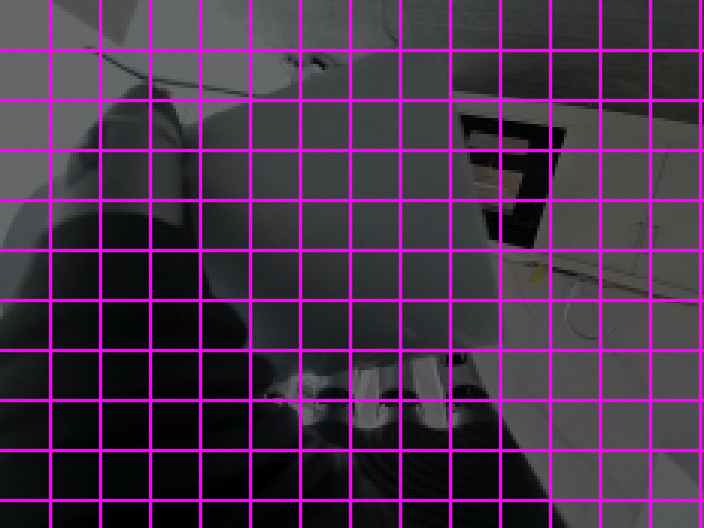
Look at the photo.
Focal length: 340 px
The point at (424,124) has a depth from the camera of 79 mm.
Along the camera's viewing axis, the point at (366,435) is 95 mm out.
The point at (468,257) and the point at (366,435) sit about 57 mm from each other.
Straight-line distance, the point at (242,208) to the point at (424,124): 47 mm.
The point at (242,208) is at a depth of 82 mm.
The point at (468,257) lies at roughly 81 mm from the camera.
